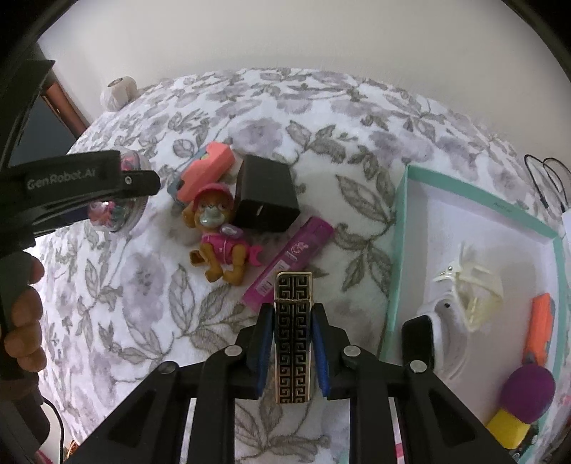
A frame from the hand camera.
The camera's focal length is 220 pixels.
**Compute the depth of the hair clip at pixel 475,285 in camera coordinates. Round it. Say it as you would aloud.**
Nine centimetres

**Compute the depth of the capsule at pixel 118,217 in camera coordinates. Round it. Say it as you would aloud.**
Twelve centimetres

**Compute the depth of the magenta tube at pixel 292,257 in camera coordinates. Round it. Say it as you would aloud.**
Fifteen centimetres

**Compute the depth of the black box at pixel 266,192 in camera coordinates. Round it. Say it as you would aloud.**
Fourteen centimetres

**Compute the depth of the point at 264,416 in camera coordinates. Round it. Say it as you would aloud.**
Twelve centimetres

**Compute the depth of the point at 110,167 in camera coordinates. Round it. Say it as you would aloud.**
Seven centimetres

